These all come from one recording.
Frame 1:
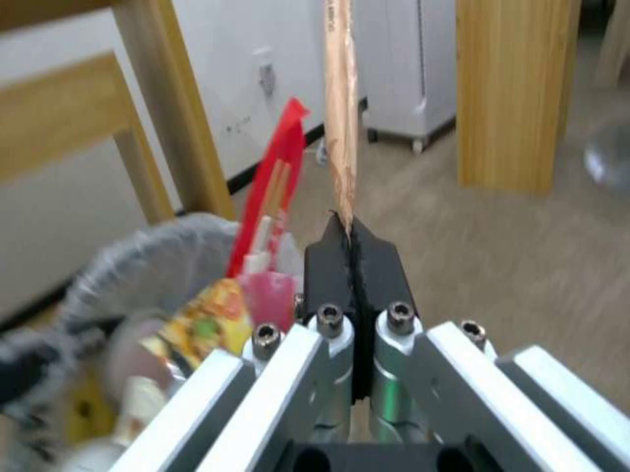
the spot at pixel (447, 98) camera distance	119.3 centimetres.
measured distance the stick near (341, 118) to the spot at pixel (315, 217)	92.7 centimetres.
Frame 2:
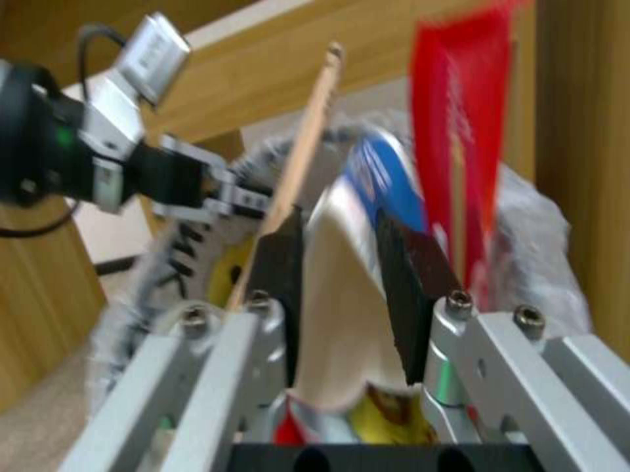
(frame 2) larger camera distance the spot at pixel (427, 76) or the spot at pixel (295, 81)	The spot at pixel (295, 81).
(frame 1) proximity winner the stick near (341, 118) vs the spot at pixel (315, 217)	The stick near (341, 118).
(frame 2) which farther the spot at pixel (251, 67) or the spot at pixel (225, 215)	The spot at pixel (251, 67).
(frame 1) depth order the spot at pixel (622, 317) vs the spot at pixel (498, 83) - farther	The spot at pixel (498, 83).
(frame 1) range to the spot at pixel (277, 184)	23.3 centimetres.
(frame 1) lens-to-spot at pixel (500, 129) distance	84.2 centimetres.
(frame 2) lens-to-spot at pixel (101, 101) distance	18.1 centimetres.
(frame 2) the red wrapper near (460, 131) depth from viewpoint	12.0 centimetres.
